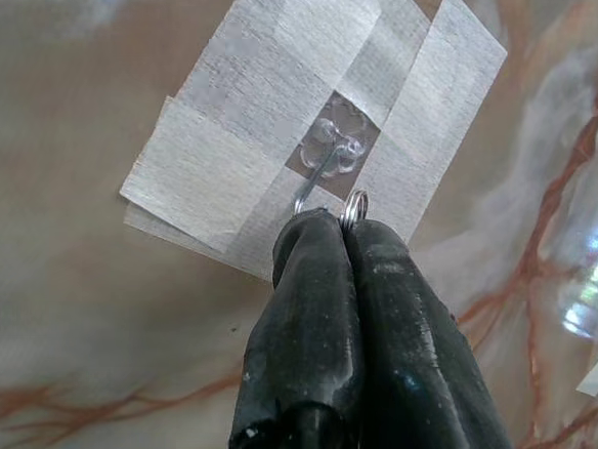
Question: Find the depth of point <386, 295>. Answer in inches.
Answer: approx. 2.5 in

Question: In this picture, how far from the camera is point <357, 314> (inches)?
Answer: approx. 2.5 in

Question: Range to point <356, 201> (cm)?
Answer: approx. 13.1 cm

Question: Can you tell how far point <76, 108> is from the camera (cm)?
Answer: approx. 9.2 cm

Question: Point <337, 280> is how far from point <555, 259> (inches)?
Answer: approx. 7.2 in

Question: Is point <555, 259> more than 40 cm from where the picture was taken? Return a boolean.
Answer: false

